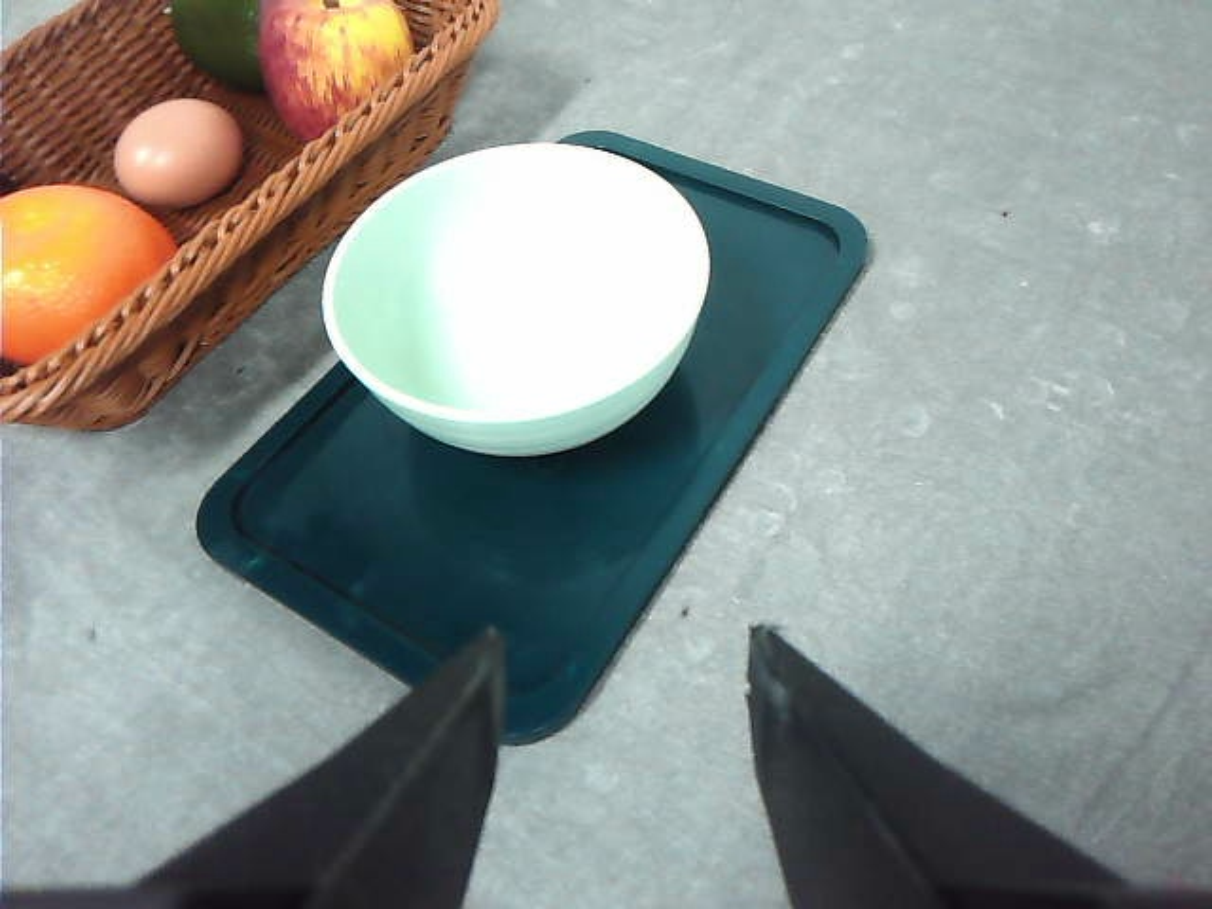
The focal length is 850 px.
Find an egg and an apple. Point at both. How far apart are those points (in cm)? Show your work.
Egg: pixel (178, 152), depth ≈ 37.6 cm
Apple: pixel (330, 52), depth ≈ 36.5 cm
Gap in the image plane ≈ 8.0 cm
Depth gap = 37.6 − 36.5 = 1.1 cm
Total distance = √(gap in the image plane² + depth gap²) = √(8.0² + 1.1²) = 8.1 cm
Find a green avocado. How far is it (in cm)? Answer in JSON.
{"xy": [216, 29], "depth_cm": 41.4}
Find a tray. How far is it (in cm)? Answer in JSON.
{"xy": [402, 540], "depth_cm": 30.7}
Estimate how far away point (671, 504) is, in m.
0.308
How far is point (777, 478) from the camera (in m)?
0.316
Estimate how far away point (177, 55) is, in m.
0.439
